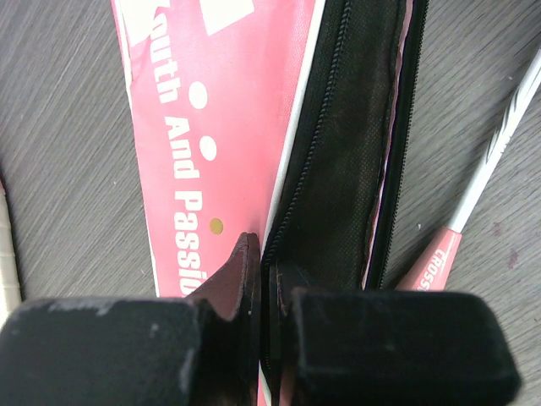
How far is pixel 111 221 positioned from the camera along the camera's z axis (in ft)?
0.746

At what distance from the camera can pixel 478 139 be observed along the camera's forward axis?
0.151 m

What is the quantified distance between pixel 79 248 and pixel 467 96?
0.259 metres

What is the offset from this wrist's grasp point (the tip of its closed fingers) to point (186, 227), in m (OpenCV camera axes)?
(-0.044, -0.005, 0.037)

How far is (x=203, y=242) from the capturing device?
0.180 m

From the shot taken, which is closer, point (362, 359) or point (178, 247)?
point (362, 359)

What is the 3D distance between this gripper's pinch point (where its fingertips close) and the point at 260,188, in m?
0.026

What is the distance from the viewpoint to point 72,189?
23.5cm

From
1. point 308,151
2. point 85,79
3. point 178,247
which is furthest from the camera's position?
point 85,79

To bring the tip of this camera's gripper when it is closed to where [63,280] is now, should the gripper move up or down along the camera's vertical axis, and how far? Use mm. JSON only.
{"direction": "down", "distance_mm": 39}

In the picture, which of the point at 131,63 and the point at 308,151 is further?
the point at 131,63

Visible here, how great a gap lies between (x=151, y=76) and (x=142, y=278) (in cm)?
13.0

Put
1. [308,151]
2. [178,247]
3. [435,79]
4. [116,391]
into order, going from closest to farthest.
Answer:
1. [116,391]
2. [308,151]
3. [435,79]
4. [178,247]

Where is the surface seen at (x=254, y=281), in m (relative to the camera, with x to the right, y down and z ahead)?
(-0.005, 0.022, 0.097)

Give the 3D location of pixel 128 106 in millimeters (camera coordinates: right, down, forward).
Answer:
(-91, -63, 211)

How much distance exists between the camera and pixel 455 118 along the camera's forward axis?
0.153m

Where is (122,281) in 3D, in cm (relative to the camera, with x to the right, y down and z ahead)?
(-10.4, 5.3, 23.1)

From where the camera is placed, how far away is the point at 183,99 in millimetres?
173

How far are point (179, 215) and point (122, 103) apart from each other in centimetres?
8.7

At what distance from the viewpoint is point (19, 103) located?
24.2cm

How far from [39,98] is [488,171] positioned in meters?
0.285

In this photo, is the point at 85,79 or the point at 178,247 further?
the point at 85,79

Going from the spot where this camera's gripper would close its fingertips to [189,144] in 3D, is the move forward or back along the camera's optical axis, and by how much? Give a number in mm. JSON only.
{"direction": "forward", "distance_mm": 27}

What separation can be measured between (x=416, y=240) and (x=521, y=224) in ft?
0.149

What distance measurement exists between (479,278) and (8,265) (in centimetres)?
31.8

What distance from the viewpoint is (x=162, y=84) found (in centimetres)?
18.1

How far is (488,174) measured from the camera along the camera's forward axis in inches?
5.98
